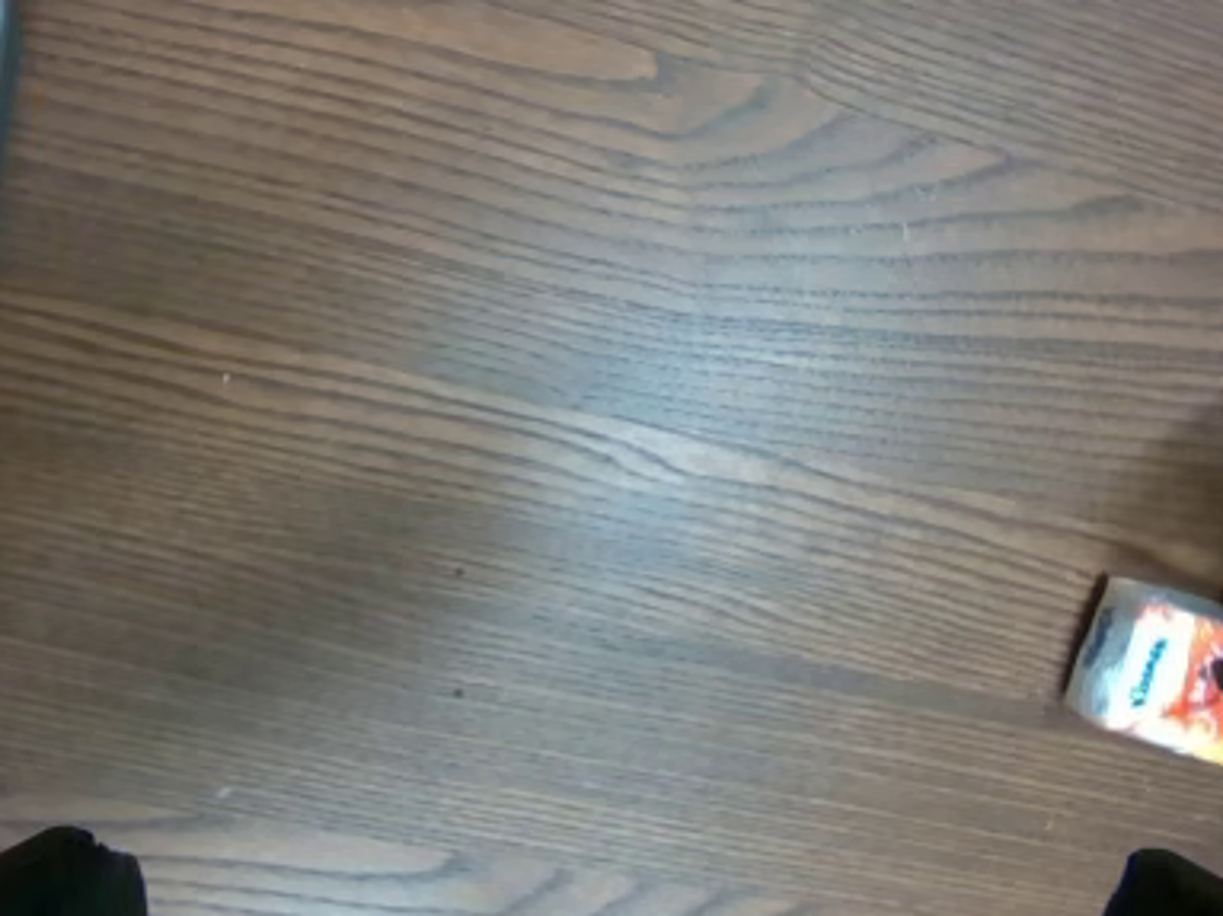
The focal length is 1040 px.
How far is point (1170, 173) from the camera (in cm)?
37.7
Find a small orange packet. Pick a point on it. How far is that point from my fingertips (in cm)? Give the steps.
Where the fingertips would meet: pixel (602, 894), depth ≈ 9.5 cm
Small orange packet: pixel (1151, 697), depth ≈ 37.9 cm
Forward = object depth − fingertip depth = 37.9 − 9.5 = 28.4 cm
Right of the fingertips ≈ 19.9 cm
Down from the fingertips ≈ 2.9 cm
Straight-line distance = √(forward² + right² + down²) = √(28.4² + 19.9² + 2.9²) = 34.8 cm
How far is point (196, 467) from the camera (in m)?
0.340
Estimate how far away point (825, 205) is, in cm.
35.9
